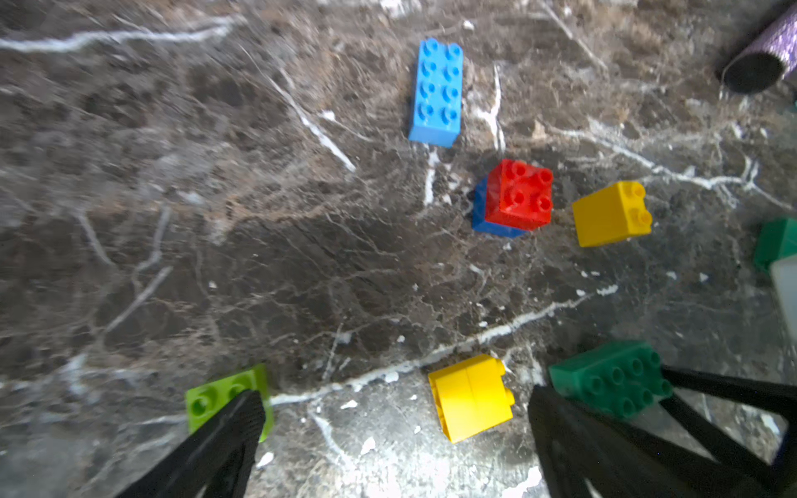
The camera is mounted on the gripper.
Would the lime brick near <206, 398> need a longer hook than the long blue brick near <438, 76> to pull it in to the camera?
(A) yes
(B) no
B

Which would a vertical shutter slit moving right-to-left across the frame expose first, the yellow brick near <612, 216> or the lime brick near <206, 398>?
(A) the yellow brick
(B) the lime brick
A

Cropping away the upper part of the picture bit by bit, which of the yellow brick near <612, 216> or the lime brick near <206, 398> is the last to remain?
(A) the yellow brick
(B) the lime brick
B

Two claims: the long blue brick near <438, 76> is to the left of the lime brick near <206, 398>, or the long blue brick near <438, 76> is to the right of the lime brick near <206, 398>, from the camera's view. Which direction appears in the true claim: right or left?
(A) right
(B) left
A

Would you disagree or agree with calling it a mistake to say the yellow brick near <612, 216> is left of the gripper from the camera's view?
(A) disagree
(B) agree
B

